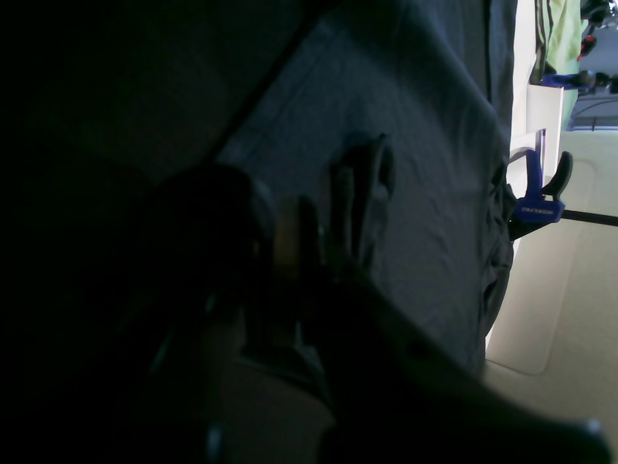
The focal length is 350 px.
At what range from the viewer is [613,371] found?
2.557 feet

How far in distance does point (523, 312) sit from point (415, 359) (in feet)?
3.29

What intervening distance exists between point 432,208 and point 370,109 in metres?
0.18

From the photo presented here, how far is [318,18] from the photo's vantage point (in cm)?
19.8

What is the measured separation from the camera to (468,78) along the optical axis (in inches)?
14.96

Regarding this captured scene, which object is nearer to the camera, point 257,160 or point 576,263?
point 257,160

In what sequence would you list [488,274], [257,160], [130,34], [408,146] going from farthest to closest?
[488,274] → [408,146] → [257,160] → [130,34]

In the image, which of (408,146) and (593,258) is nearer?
(408,146)

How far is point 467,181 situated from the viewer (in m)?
0.48

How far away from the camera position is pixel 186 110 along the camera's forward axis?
143 millimetres

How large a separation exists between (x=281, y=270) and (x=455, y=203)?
420 mm

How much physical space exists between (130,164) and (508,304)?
1.01 m

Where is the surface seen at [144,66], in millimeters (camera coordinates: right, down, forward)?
(-63, -63, 128)

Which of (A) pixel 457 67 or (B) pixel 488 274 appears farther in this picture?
(B) pixel 488 274

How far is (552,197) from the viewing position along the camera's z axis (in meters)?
0.67

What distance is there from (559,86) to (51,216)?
0.92 metres

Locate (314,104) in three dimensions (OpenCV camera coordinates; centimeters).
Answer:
(0.3, -7.4, 20.5)

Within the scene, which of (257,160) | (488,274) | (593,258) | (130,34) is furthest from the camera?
(593,258)

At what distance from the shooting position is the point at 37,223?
0.11 m

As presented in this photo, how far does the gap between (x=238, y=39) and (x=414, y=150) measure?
0.21 m

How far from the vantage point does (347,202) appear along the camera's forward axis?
9.49 inches

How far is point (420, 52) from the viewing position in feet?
0.97

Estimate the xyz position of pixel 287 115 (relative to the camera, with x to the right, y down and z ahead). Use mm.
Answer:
(-12, -62, 189)
